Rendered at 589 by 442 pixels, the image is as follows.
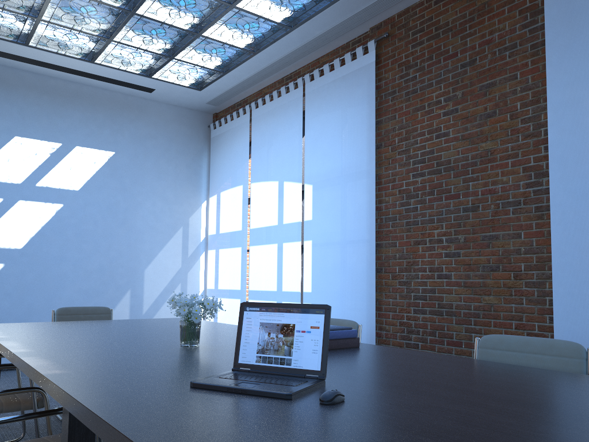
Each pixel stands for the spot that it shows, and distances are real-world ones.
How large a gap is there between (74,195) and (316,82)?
3.74m

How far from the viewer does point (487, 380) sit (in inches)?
75.7

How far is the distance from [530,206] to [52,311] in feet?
14.0

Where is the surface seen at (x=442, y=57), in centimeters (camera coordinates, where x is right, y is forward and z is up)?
(140, 483, 174)

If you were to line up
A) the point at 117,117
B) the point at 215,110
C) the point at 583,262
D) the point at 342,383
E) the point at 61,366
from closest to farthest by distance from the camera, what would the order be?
the point at 342,383, the point at 61,366, the point at 583,262, the point at 117,117, the point at 215,110

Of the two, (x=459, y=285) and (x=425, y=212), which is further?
(x=425, y=212)

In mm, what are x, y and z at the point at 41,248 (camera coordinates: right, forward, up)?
(-3432, 6904, -102)

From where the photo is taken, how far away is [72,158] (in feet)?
23.7

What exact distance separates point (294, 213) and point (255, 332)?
4.53m

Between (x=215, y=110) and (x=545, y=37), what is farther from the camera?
(x=215, y=110)

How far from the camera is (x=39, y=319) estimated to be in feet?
22.4

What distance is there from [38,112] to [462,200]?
18.9 feet

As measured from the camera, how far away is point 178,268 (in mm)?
8080

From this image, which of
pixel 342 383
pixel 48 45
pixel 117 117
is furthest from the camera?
pixel 117 117

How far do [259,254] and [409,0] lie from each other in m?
3.64

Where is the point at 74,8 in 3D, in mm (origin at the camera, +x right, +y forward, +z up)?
(-2308, 5347, 2443)

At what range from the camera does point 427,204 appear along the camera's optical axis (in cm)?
487

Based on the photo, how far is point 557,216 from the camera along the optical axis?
3.80 meters

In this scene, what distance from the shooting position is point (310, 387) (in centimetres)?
169

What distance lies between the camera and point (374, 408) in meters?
1.47

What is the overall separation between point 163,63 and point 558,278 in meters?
5.34

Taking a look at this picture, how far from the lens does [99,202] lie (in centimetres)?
741

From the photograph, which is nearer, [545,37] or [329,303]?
[545,37]
